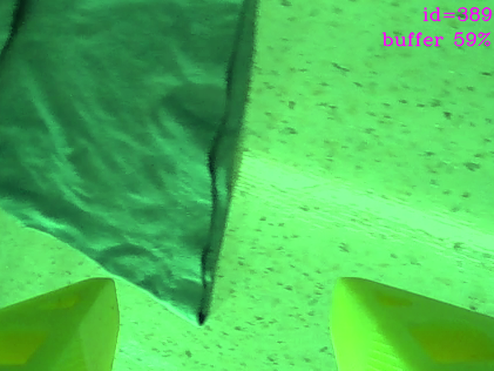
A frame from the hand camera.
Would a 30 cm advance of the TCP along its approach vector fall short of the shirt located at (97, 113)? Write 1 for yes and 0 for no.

0

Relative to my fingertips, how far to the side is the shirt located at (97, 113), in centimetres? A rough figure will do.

7 cm left

